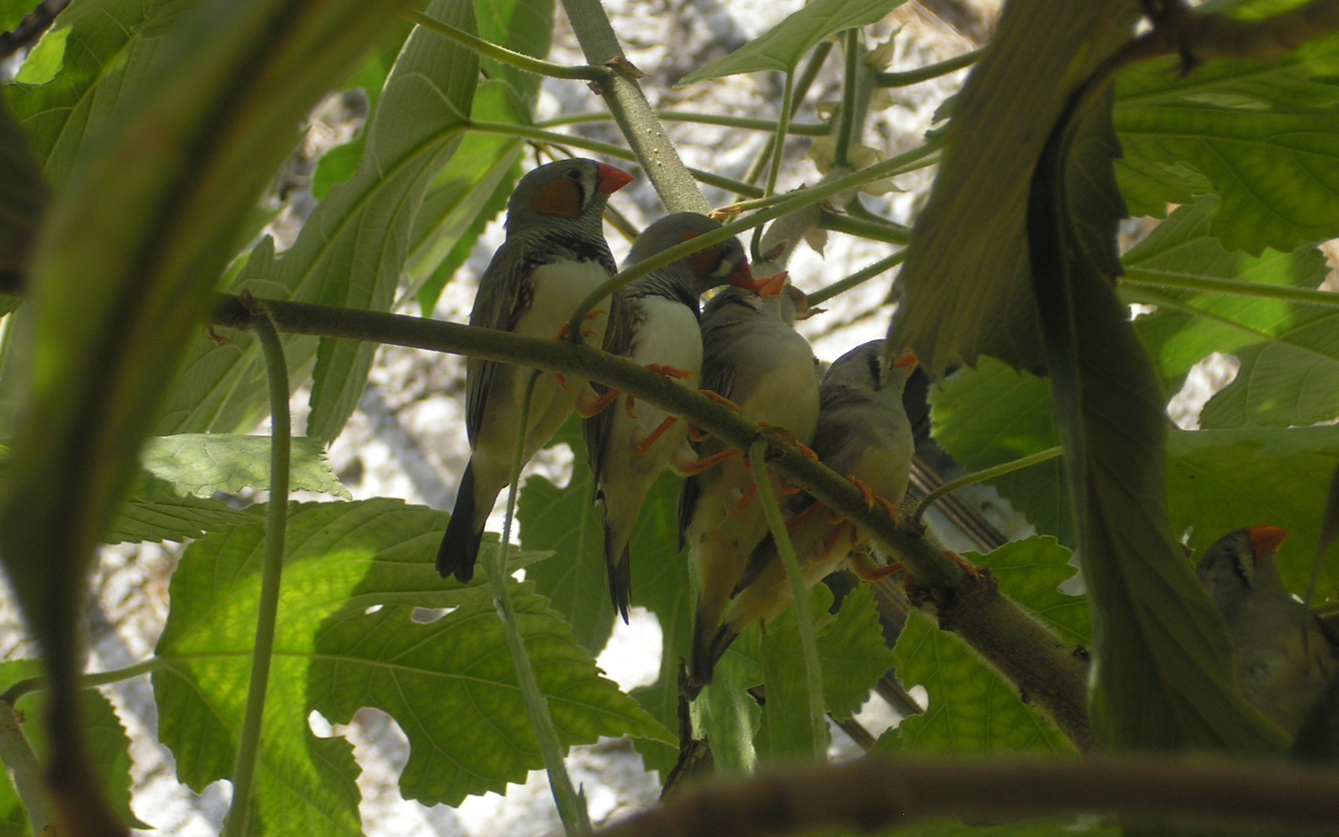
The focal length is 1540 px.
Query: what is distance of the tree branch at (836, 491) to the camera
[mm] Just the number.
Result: 393
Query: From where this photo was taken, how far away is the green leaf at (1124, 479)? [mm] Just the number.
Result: 309
